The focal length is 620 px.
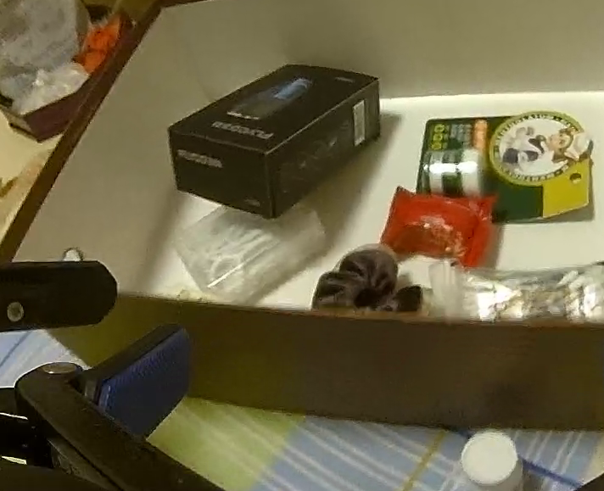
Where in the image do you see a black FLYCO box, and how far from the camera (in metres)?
[278, 140], 0.345 metres

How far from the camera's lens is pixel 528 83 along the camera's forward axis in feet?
1.332

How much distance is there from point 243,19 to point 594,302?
0.977ft

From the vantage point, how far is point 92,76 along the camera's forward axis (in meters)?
1.047

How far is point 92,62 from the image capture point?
107.3 centimetres

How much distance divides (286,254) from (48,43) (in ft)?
3.128

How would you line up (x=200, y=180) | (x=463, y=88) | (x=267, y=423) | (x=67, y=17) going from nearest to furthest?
(x=267, y=423) < (x=200, y=180) < (x=463, y=88) < (x=67, y=17)

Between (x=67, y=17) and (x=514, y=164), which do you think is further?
(x=67, y=17)

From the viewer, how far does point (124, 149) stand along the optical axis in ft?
1.334

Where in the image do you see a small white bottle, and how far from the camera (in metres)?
[492, 466], 0.248 metres

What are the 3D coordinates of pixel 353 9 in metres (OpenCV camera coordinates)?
(0.031, -0.154, 0.396)

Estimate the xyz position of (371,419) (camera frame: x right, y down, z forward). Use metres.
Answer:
(0.034, 0.090, 0.319)

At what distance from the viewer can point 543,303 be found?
0.296m

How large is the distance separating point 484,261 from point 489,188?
52 millimetres

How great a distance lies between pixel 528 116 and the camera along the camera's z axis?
398mm

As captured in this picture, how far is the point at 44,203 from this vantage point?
34.3 centimetres

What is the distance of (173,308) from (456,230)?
0.165m

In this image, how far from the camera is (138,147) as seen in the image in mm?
423

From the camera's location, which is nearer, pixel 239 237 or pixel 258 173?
pixel 258 173
